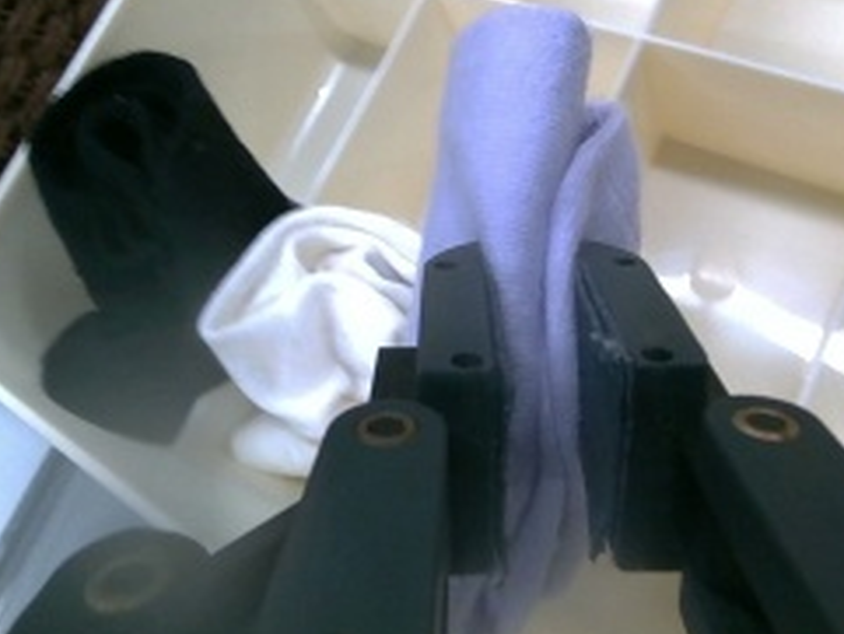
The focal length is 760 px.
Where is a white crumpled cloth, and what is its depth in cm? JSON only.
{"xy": [302, 309], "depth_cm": 15.5}
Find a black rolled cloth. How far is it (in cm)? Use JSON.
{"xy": [141, 194], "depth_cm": 16.7}
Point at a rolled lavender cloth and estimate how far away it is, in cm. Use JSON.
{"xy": [527, 159], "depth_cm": 9.3}
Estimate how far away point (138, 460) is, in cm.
15.7
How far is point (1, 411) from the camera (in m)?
0.258
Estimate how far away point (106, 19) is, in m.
0.182
